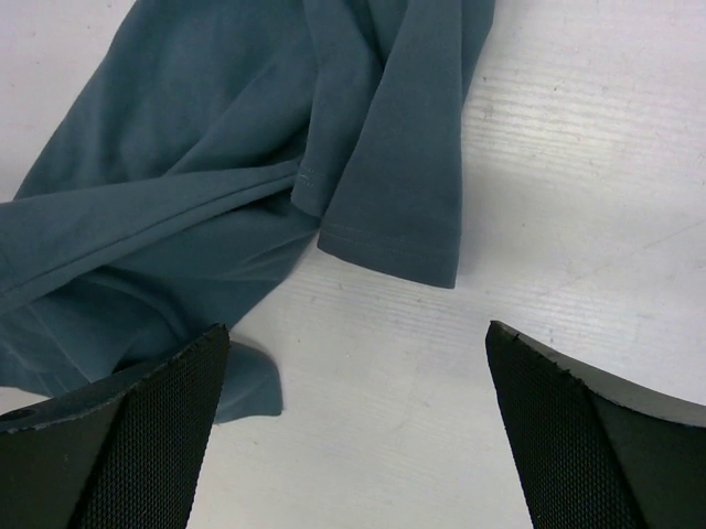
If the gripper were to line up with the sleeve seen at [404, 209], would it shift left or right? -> Should be right.
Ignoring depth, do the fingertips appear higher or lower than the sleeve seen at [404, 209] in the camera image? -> In the camera image, the fingertips appear lower than the sleeve seen at [404, 209].
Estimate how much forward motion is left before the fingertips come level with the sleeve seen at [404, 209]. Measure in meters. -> Still 0.069 meters.
